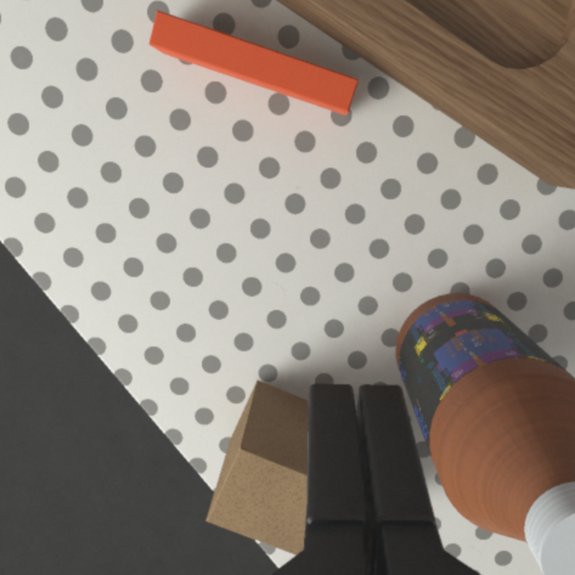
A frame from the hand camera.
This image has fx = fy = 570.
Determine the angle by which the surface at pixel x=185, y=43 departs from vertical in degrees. About 90°.
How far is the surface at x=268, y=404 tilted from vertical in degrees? About 0°.
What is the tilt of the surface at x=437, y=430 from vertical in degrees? About 0°.
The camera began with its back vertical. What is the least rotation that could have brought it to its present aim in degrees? About 76°.
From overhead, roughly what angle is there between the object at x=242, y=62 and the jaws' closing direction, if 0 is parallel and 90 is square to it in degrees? About 17°.
